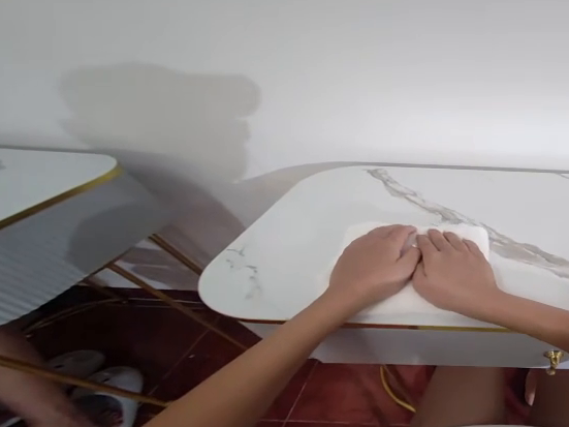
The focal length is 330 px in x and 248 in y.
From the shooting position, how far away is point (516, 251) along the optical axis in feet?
1.14

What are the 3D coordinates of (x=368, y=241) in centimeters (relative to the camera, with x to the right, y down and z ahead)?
(7.6, 3.7, 38.7)

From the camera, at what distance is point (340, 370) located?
1.21 meters

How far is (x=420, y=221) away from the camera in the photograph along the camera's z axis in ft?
1.53

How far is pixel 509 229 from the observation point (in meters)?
0.39

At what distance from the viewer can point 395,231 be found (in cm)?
38.8

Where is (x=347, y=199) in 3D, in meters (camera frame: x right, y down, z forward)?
(0.081, -0.032, 0.568)

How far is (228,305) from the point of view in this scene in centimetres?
43.0

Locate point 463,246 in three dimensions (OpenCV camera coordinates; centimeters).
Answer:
(17.2, 4.4, 34.3)

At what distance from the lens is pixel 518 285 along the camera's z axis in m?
0.30

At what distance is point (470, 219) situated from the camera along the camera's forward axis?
0.44 metres

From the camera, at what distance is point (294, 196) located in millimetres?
620
